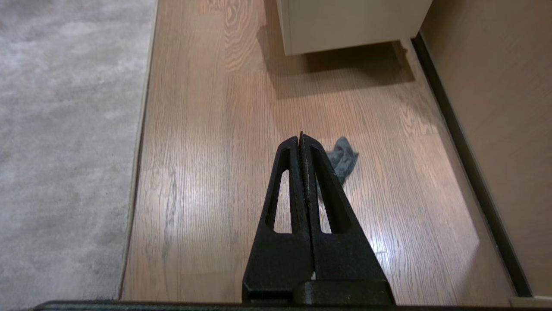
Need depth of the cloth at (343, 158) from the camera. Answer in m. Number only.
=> 0.70
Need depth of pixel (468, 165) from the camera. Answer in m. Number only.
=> 0.72
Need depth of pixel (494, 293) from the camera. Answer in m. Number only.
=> 0.61
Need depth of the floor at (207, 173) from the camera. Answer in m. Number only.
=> 0.79
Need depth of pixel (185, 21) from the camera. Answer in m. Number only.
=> 1.05
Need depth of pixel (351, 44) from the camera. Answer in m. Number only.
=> 0.79
